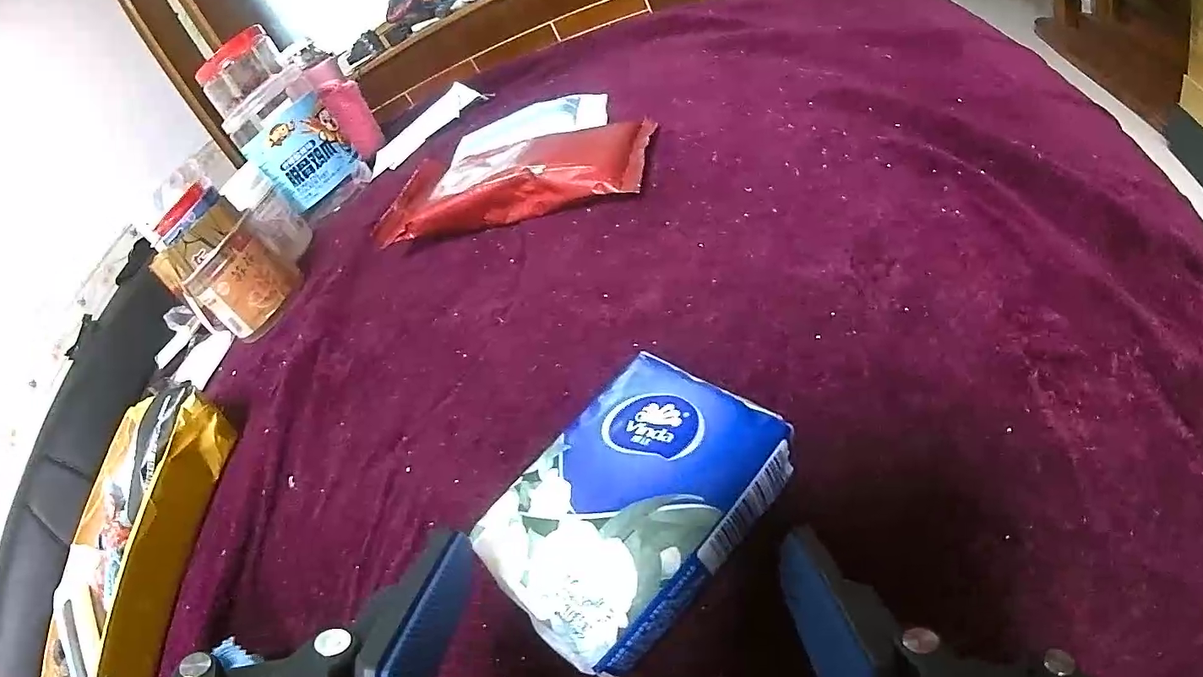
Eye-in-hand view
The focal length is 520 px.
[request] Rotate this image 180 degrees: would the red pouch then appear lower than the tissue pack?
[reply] yes
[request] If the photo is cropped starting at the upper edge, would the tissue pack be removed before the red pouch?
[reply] no
